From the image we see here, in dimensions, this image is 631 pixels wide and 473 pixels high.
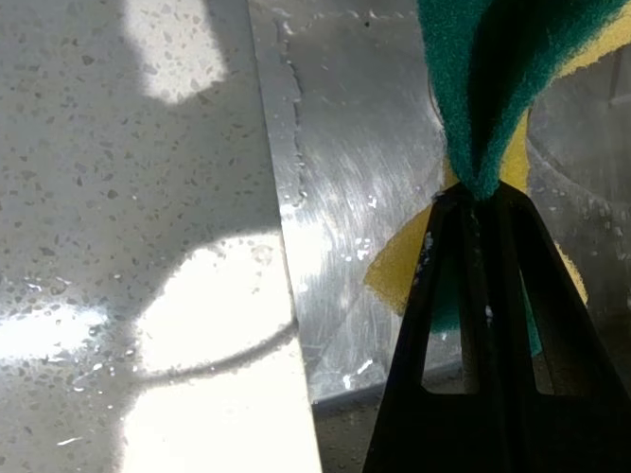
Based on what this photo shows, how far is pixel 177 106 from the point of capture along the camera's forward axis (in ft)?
0.961

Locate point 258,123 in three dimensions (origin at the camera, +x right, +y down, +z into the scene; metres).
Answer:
(-0.026, -0.053, 0.302)

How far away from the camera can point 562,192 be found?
23.50 inches

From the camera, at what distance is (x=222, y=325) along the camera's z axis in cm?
30.4

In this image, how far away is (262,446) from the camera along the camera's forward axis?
1.024 feet

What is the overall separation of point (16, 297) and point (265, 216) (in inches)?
4.28

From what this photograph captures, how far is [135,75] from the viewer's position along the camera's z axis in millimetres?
287

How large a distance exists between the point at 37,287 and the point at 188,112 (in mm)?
99

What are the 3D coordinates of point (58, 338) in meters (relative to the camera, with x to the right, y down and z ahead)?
(-0.109, 0.044, 0.289)

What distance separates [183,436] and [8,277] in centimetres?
10.3

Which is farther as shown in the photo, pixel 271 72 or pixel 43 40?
pixel 271 72

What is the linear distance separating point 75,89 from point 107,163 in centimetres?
3.3

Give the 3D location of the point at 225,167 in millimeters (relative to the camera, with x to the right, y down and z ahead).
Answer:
(-41, -32, 300)

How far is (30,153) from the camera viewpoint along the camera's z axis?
0.924ft

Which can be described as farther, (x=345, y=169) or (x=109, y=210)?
(x=345, y=169)

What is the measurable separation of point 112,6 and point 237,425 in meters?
0.199

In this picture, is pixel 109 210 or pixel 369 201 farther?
pixel 369 201

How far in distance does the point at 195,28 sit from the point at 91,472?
205 millimetres

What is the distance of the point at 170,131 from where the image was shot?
0.293 meters

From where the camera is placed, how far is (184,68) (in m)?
0.292

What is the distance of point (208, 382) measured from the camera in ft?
0.999
